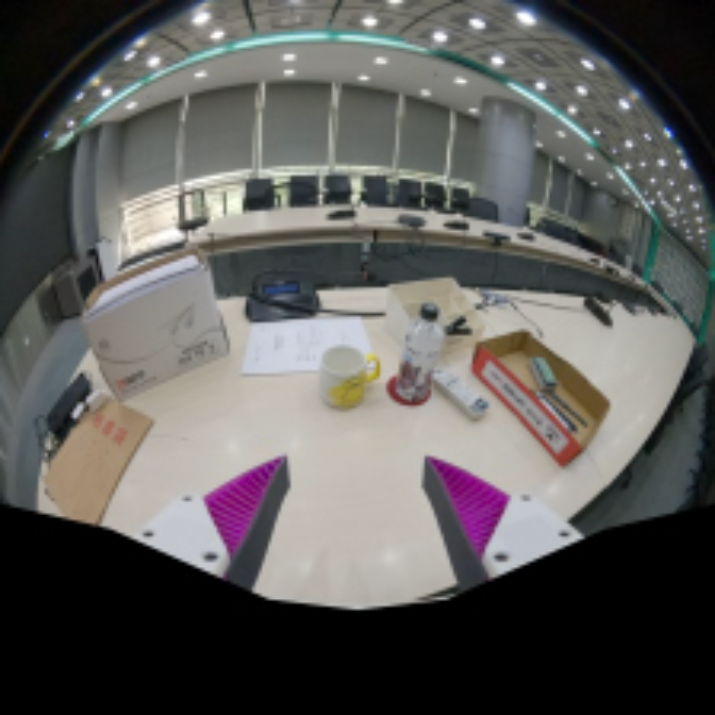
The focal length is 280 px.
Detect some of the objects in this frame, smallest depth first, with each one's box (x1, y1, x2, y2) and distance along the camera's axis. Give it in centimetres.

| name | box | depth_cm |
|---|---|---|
| white paper sheet | [86, 255, 198, 316] | 42.4 |
| white cardboard box | [83, 249, 230, 399] | 44.4 |
| clear plastic bottle | [396, 303, 444, 402] | 45.6 |
| white power strip | [434, 367, 488, 418] | 51.6 |
| red cardboard box | [472, 332, 610, 466] | 54.0 |
| white mug | [319, 345, 380, 409] | 54.2 |
| white paper sheet | [243, 316, 370, 373] | 64.7 |
| white cardboard box | [386, 278, 485, 351] | 70.1 |
| black desk phone | [246, 278, 319, 322] | 77.1 |
| black office chair | [466, 198, 498, 223] | 305.7 |
| black office chair | [243, 179, 281, 211] | 374.3 |
| black office chair | [290, 176, 319, 207] | 404.0 |
| black office chair | [322, 176, 351, 204] | 440.8 |
| black office chair | [361, 176, 389, 207] | 449.1 |
| black office chair | [396, 179, 421, 207] | 480.4 |
| black office chair | [425, 182, 447, 211] | 521.9 |
| black office chair | [450, 188, 469, 214] | 535.3 |

